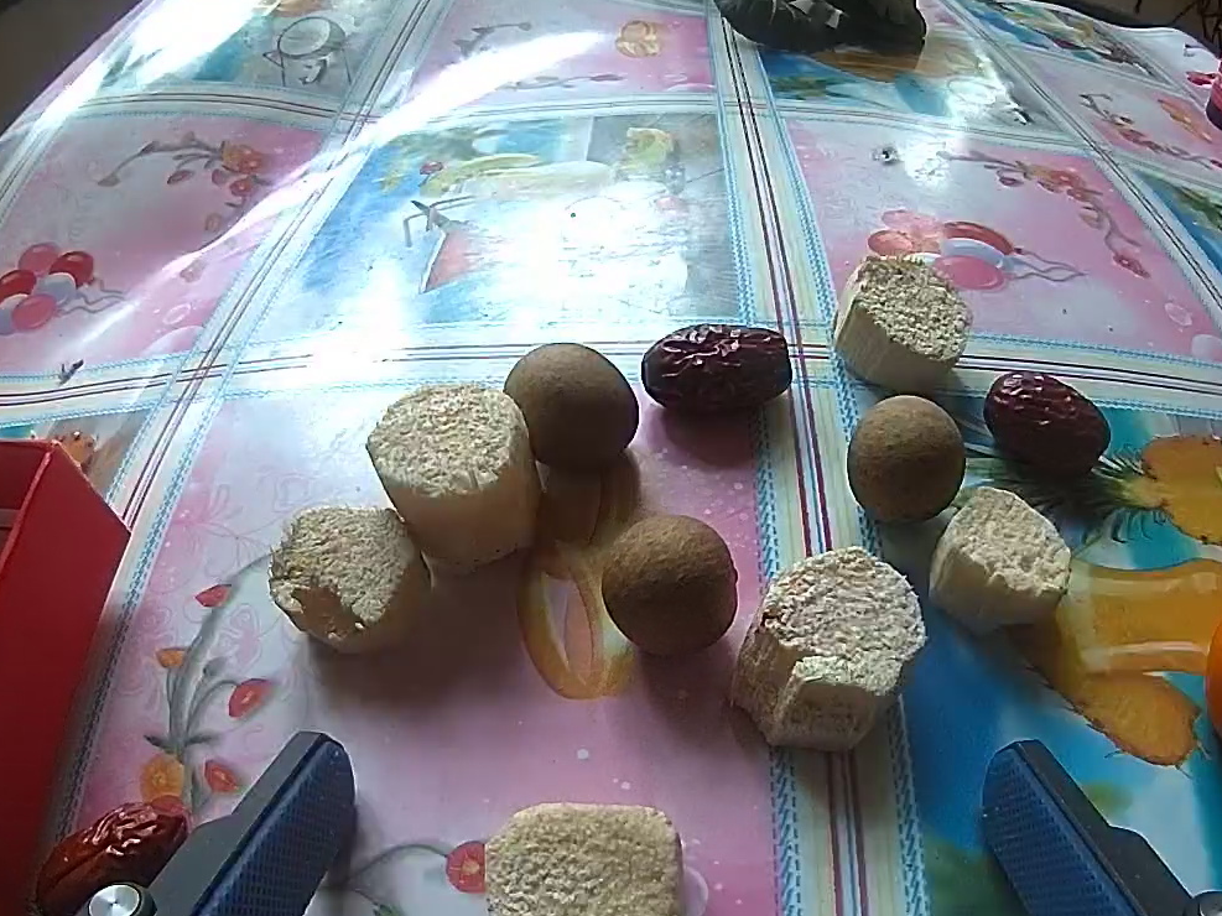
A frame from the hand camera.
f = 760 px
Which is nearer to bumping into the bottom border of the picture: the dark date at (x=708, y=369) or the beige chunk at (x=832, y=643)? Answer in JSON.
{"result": "the beige chunk"}
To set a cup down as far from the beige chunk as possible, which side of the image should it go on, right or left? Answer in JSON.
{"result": "left"}
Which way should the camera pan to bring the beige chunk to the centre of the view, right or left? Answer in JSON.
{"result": "right"}
